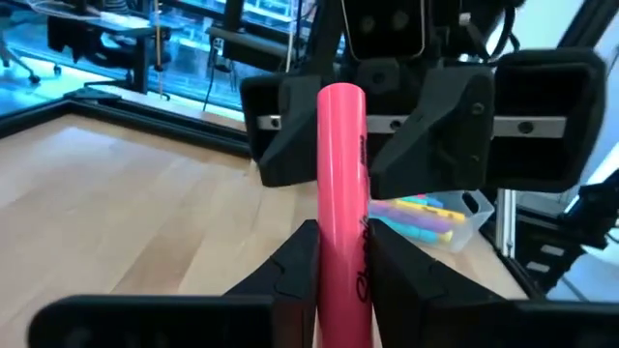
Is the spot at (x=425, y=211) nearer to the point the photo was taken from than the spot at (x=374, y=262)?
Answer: no
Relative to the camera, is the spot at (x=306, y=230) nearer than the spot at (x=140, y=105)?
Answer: yes
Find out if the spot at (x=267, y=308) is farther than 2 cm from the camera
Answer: yes
